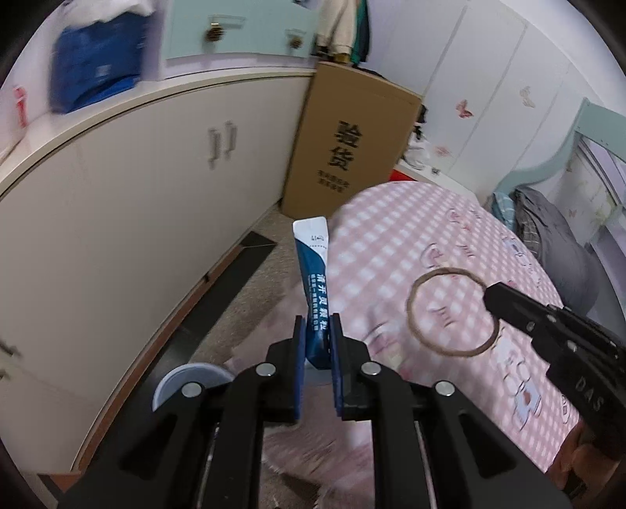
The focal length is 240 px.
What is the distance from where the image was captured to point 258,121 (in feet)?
2.215

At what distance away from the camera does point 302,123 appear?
929mm

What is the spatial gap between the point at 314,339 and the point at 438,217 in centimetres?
30.5

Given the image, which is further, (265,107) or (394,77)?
(394,77)

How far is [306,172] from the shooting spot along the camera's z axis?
1.087 meters

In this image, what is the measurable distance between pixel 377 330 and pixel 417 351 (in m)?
0.041

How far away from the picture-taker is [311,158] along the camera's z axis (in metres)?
1.030

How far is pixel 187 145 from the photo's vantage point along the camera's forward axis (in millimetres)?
464

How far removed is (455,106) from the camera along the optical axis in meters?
1.098

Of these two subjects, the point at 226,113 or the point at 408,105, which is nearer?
the point at 226,113

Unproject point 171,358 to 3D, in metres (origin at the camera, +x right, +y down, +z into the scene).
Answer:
(-0.517, 0.348, 0.704)

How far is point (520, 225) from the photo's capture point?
39.81 inches

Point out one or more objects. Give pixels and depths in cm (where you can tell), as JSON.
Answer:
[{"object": "cardboard box", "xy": [352, 145], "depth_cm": 91.7}, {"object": "bed", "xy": [450, 243], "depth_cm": 29.3}, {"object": "brown hair band", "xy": [450, 309]}, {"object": "white cabinet", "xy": [157, 188], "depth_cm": 44.3}]

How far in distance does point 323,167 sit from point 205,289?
29.06 inches

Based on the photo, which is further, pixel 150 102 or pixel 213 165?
pixel 213 165

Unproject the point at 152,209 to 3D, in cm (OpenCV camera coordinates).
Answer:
(-38.0, -12.1, 45.8)

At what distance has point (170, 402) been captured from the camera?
5.7 centimetres

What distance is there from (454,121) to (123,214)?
1722mm
